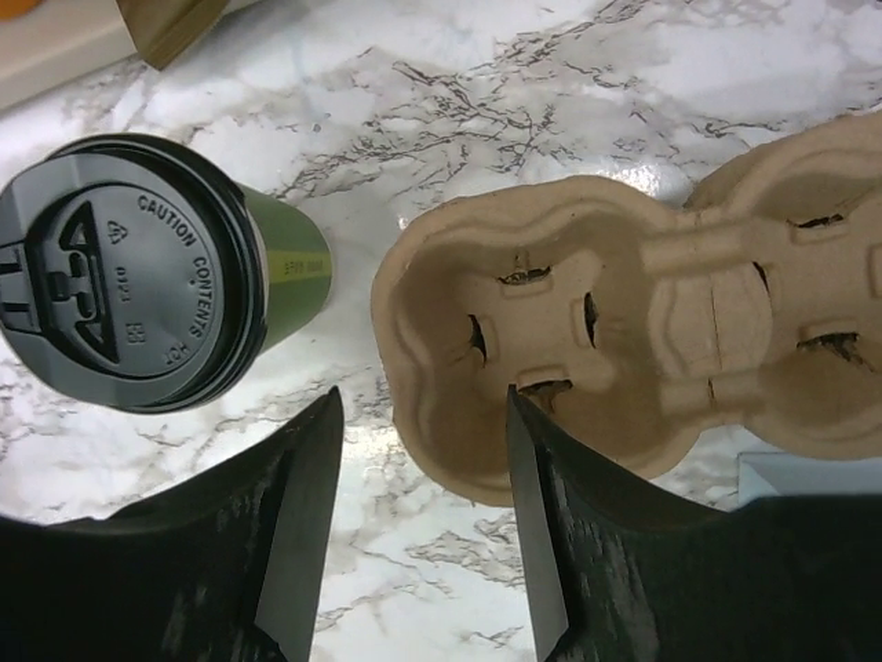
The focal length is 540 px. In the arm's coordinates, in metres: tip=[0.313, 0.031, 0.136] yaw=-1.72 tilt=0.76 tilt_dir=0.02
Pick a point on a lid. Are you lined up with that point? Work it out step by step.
Lid: at (124, 288)
Going straight down, the gripper lands at: (443, 377)
Offset right in the image ≈ -0.094 m
Offset up in the image ≈ 0.031 m
Image right, in the arm's axes = (cos(yaw), sin(yaw)) = (cos(-1.72), sin(-1.72)) = (-0.149, -0.989)
Image up, in the arm's axes = (-sin(yaw), cos(yaw)) = (0.989, -0.149)
Move = offset right · image right + offset up · image up = -0.094 · (-0.149, -0.989) + 0.031 · (0.989, -0.149) = (0.045, 0.088) m
New position = tip + move = (0.313, 0.031) + (0.045, 0.088) = (0.358, 0.119) m
Length of the move = √(0.045² + 0.088²) = 0.099 m
Lined up (within 0.02 m)? 0.099 ≥ 0.02, so no
